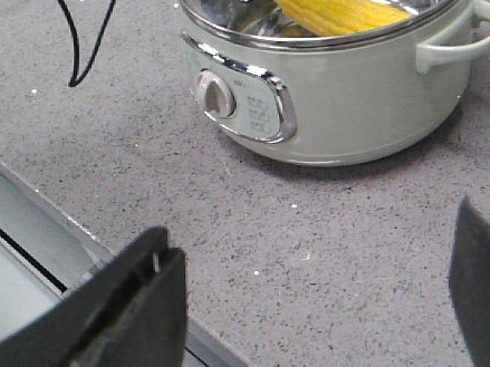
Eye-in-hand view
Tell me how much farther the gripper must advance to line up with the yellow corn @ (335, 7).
14.9 inches.

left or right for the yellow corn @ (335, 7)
Right.

